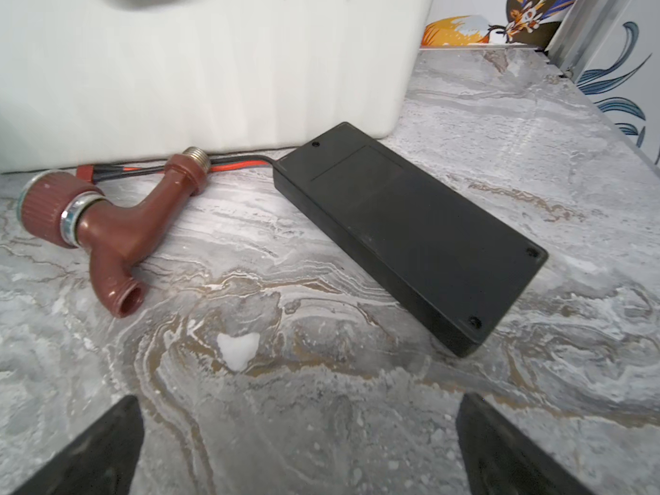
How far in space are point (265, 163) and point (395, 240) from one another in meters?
0.103

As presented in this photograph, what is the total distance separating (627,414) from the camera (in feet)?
0.528

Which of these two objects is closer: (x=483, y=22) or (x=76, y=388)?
(x=76, y=388)

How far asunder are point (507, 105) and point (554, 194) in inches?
4.18

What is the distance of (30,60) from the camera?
0.151 m

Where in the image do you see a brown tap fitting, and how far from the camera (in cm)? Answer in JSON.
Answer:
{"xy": [108, 227], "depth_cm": 16.0}

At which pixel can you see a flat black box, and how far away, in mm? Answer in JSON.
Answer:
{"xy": [409, 233], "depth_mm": 177}

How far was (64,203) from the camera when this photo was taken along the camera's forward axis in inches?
6.17

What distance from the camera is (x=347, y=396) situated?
0.500 ft

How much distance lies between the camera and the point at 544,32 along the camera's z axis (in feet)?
1.348

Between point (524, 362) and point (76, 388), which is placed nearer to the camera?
point (76, 388)

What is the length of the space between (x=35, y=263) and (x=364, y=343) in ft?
0.629

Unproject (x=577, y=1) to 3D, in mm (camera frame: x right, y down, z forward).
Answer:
(277, -259, 372)

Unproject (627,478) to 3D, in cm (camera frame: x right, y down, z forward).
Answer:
(12.0, 8.7, 14.6)

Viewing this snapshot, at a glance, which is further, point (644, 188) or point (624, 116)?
point (624, 116)

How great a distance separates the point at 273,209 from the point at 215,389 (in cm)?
10.8

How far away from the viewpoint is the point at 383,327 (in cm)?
17.5

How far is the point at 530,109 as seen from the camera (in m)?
0.303

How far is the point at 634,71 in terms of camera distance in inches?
13.36
